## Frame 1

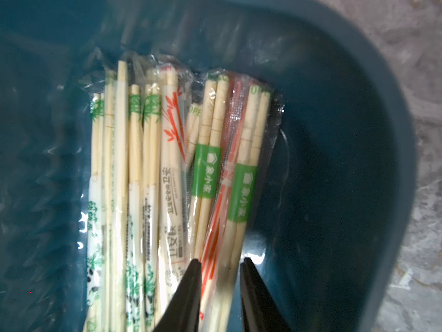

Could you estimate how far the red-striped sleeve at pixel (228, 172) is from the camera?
93 mm.
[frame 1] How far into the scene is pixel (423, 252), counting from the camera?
114 mm.
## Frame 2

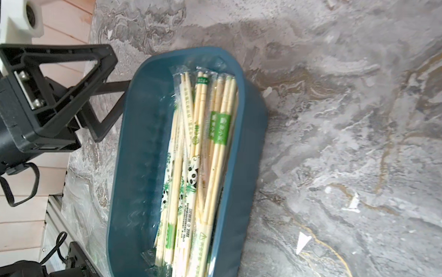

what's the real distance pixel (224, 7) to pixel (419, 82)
210 mm.
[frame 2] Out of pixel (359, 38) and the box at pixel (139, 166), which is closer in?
Pixel (359, 38).
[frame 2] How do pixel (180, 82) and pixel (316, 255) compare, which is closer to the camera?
Pixel (316, 255).
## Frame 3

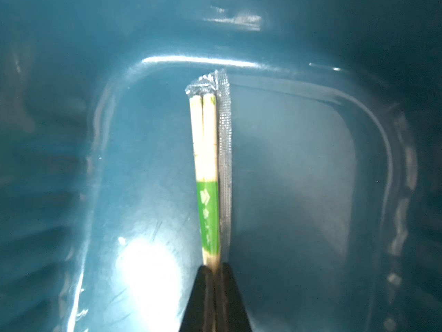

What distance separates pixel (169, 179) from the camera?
103 mm.
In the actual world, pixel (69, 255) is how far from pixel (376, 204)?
139 mm.
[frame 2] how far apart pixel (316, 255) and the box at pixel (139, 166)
218 mm.
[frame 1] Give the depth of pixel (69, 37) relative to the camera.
76 mm.
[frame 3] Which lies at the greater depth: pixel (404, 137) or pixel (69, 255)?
Pixel (69, 255).
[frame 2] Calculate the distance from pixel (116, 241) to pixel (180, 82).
197 mm.
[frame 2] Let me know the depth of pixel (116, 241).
292 mm.
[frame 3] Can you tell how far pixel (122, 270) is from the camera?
110 mm.
